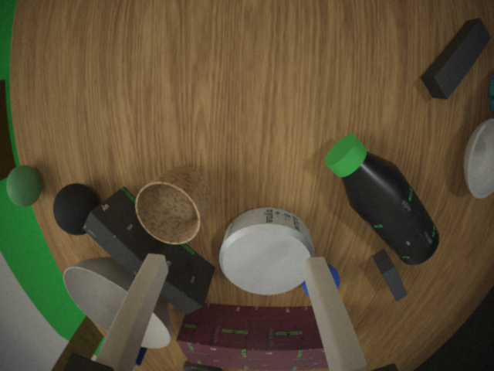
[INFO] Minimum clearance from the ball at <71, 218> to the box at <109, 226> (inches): 0.3 in
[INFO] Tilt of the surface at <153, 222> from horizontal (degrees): 88 deg
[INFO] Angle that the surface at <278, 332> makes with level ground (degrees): 90 deg
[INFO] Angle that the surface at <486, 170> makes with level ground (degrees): 41 deg
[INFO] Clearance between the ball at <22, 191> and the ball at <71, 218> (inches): 2.4 in
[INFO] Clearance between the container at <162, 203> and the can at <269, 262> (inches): 1.0 in
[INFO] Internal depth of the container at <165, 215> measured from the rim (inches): 1.4 in
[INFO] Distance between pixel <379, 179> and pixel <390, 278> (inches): 4.9 in
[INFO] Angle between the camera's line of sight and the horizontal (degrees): 67 deg
